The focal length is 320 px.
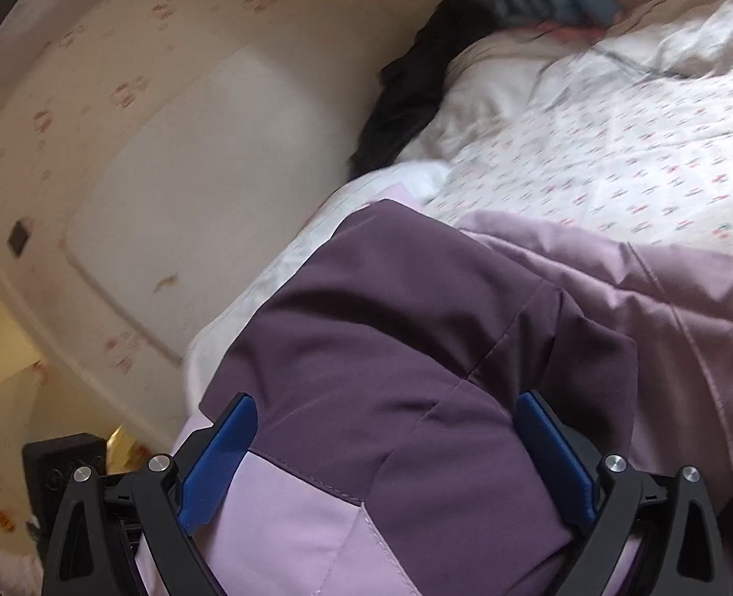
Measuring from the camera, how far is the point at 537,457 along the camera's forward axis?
0.09 meters

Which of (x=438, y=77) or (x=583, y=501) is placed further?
(x=438, y=77)

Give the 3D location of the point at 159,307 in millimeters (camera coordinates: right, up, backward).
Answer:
(-522, -19, -690)

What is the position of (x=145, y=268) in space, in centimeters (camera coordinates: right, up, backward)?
(-55.4, 7.7, -66.6)

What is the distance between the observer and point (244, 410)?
10.4 centimetres

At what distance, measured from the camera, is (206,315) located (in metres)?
0.75

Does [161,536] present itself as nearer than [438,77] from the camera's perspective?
Yes

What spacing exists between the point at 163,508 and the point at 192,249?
0.80 meters

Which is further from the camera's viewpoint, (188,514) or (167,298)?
(167,298)

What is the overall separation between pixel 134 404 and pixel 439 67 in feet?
3.97

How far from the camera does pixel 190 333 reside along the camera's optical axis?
733 millimetres

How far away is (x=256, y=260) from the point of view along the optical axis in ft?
2.65

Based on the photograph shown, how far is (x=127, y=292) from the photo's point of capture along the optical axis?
0.65 m

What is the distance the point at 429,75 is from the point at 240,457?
2.918ft

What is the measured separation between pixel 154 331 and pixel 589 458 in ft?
2.84

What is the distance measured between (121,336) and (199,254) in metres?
0.30

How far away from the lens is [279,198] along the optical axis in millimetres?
822

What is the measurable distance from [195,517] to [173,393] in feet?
2.72

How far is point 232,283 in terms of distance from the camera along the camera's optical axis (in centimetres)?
78.1

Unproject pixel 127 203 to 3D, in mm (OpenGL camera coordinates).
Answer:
(-607, 240, -623)

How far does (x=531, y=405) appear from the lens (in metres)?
0.10
